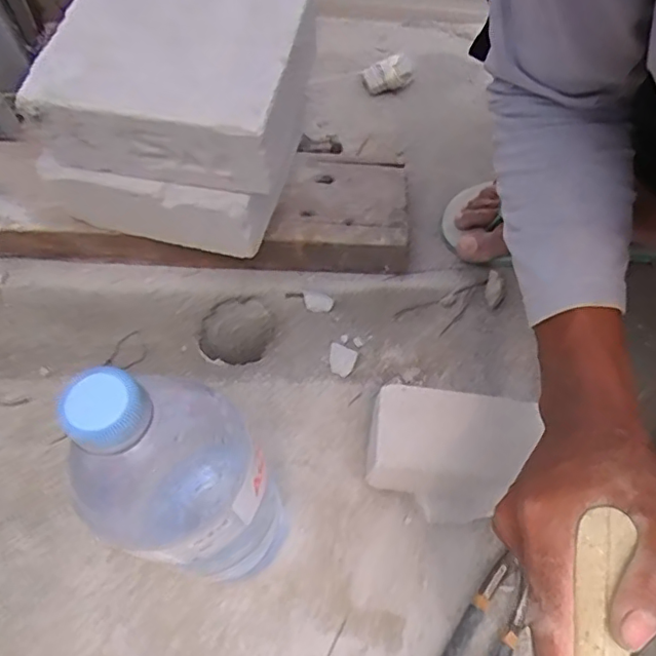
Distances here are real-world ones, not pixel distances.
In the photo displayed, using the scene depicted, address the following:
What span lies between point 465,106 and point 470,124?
0.094ft

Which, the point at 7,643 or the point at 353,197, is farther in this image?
the point at 353,197

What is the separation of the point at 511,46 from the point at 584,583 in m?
0.302

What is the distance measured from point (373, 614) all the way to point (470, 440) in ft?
0.565

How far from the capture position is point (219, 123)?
1.487 feet

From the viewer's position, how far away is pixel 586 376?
1.030 feet

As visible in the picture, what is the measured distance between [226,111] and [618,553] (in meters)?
0.402

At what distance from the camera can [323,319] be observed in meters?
0.611

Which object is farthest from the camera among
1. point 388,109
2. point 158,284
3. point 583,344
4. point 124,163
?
point 388,109

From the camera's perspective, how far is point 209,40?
19.81 inches

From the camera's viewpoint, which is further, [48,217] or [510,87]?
[48,217]

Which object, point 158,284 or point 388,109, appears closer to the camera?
point 158,284

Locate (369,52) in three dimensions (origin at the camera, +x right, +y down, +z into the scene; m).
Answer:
(0.056, -0.363, 0.776)

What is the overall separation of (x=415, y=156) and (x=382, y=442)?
0.396 m

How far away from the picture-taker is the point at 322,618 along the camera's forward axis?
481 millimetres

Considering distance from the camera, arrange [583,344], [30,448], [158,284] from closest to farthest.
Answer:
[583,344]
[30,448]
[158,284]

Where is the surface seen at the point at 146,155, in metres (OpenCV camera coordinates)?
(-0.151, -0.144, 0.497)

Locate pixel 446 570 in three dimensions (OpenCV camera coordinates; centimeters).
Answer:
(10.4, 21.4, 49.7)

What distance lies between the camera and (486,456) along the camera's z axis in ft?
1.488

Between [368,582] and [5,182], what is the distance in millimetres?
540

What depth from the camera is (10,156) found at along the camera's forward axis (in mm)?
642

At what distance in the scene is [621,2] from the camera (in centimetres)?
27.3

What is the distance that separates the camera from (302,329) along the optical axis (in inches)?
23.83
